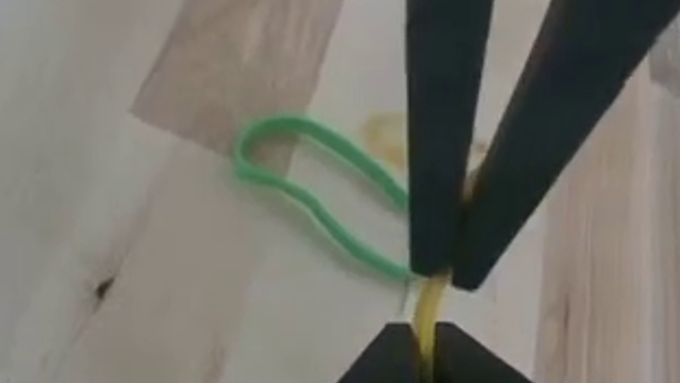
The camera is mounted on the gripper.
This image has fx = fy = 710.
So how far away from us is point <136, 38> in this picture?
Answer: 20.9 centimetres or so.
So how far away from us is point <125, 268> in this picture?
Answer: Somewhere near 17.6 centimetres.
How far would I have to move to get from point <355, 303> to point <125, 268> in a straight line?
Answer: roughly 6.1 centimetres
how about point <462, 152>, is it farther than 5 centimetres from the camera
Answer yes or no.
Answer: Yes.
